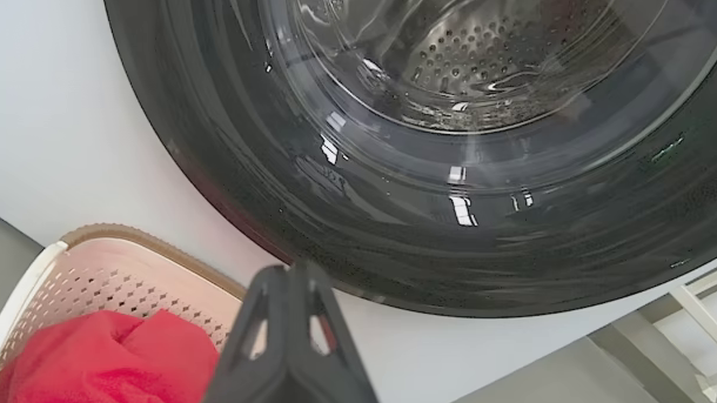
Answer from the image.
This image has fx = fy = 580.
1. the point at x=667, y=0 or the point at x=458, y=213 nearer to camera
the point at x=667, y=0
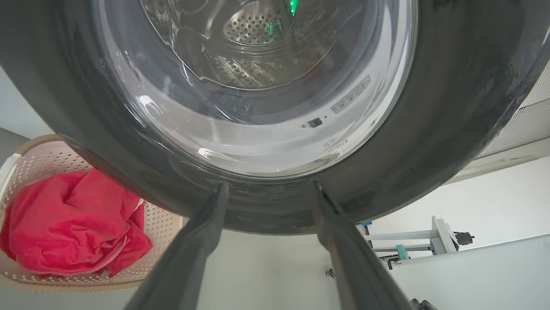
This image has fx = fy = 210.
2. the point at x=99, y=273 or the point at x=136, y=256 nearer to camera
the point at x=99, y=273
